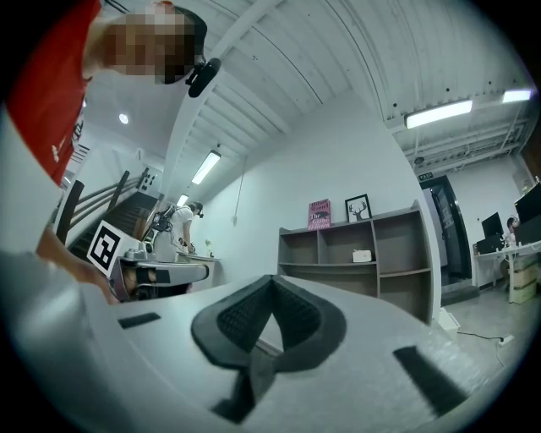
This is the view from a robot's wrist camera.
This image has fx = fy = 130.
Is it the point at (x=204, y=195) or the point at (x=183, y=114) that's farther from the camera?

the point at (x=204, y=195)

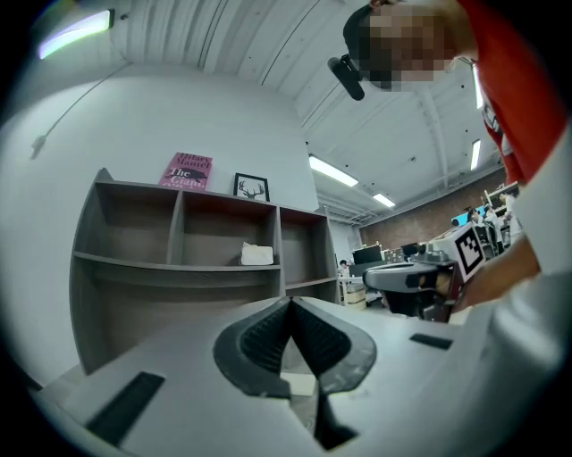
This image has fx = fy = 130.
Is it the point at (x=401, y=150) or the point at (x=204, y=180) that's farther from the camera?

the point at (x=401, y=150)

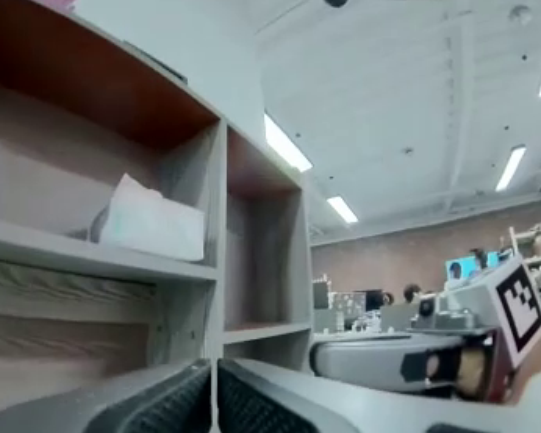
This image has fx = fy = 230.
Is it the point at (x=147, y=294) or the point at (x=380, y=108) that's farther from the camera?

the point at (x=380, y=108)

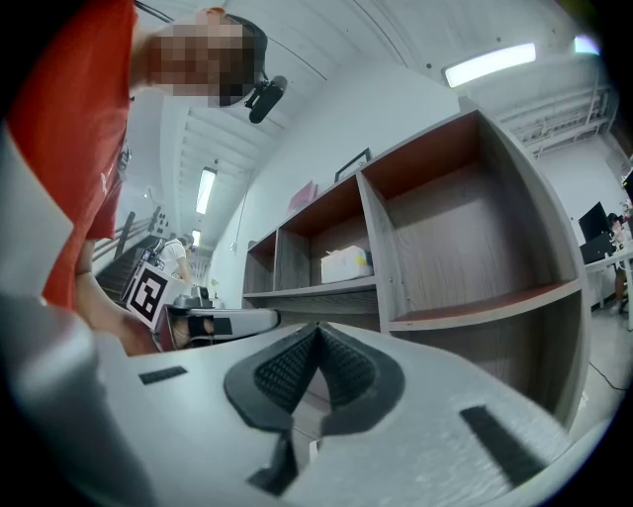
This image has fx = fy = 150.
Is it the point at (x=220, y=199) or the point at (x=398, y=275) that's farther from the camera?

the point at (x=220, y=199)

